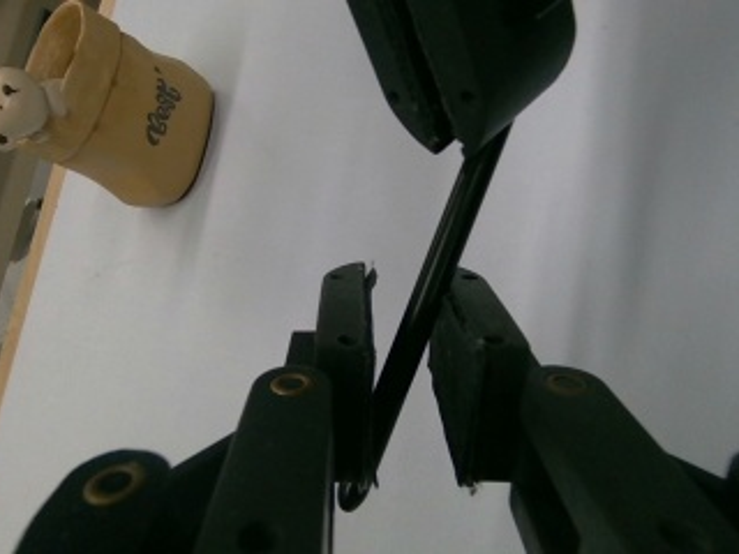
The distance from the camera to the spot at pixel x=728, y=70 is 5.4in.
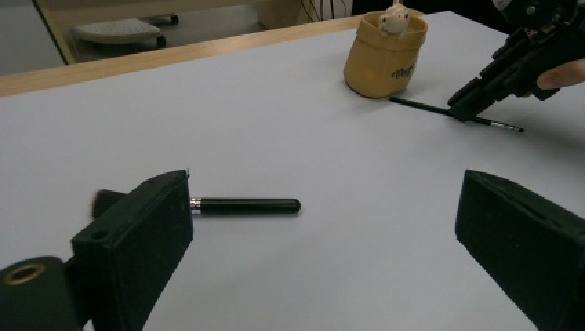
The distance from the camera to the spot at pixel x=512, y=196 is 2.9in.
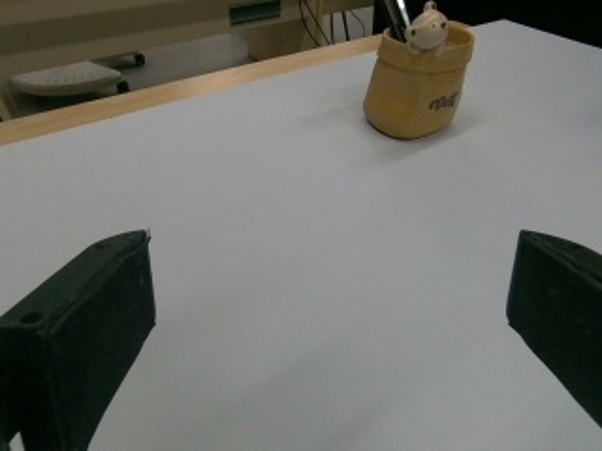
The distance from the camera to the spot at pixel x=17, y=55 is 45.4in.
